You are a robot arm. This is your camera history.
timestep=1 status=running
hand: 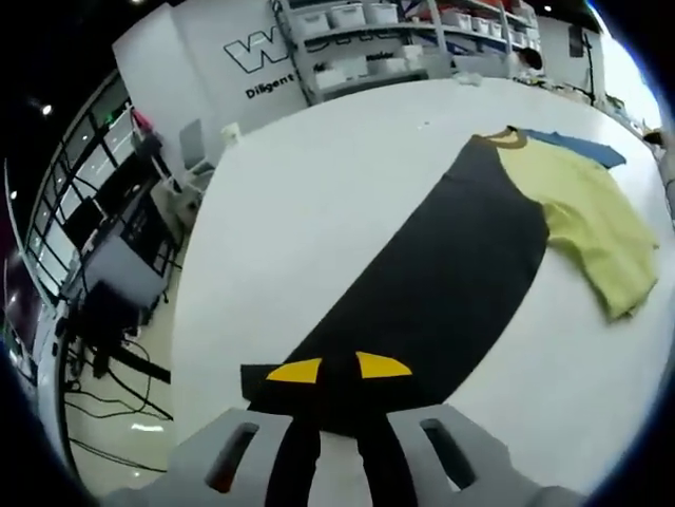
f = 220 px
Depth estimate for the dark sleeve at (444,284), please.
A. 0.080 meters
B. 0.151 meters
B
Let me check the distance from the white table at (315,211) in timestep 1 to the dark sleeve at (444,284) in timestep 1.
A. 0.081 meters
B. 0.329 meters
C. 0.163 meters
C
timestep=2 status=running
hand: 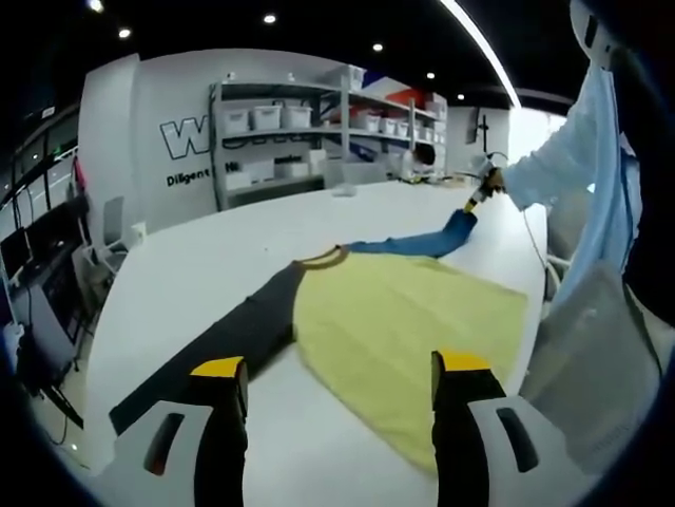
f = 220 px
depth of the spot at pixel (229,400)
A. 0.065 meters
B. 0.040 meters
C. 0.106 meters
A
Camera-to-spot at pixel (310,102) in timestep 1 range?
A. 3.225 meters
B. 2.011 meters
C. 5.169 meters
B
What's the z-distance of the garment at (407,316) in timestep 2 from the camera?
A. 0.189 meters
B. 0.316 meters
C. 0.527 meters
B
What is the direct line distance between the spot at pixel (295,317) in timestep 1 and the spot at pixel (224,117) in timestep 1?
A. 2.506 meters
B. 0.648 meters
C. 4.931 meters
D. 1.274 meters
A
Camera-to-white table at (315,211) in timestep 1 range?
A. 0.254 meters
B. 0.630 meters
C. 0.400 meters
A
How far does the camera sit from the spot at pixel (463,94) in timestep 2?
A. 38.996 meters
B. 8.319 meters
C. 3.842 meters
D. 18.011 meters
C
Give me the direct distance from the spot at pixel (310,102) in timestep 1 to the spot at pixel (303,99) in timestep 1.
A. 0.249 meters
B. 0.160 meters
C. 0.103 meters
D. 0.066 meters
C
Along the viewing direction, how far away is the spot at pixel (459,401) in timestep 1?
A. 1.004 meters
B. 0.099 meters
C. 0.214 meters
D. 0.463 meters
B
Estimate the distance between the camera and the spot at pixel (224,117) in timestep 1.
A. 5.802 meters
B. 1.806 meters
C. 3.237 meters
B
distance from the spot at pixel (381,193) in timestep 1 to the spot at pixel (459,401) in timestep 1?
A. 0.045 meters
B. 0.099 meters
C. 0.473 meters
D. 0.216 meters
D
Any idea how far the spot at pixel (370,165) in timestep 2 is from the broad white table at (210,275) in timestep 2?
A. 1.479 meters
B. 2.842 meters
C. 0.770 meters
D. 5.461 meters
A
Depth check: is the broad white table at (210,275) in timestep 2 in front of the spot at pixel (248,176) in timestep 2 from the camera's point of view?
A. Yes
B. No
A
